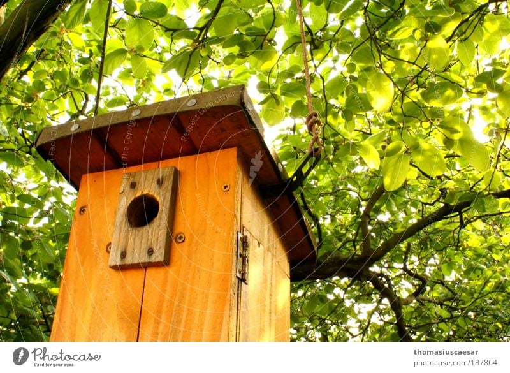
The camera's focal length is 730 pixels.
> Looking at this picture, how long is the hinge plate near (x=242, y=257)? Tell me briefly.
Maybe 0.043 metres.
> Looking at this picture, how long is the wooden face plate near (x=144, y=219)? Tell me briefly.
Maybe 0.095 metres.
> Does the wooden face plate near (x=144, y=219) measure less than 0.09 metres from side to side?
Yes
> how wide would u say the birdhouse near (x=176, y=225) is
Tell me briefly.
roughly 0.226 metres
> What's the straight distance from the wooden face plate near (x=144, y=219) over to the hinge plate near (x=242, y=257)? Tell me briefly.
About 0.118 metres, straight-line.
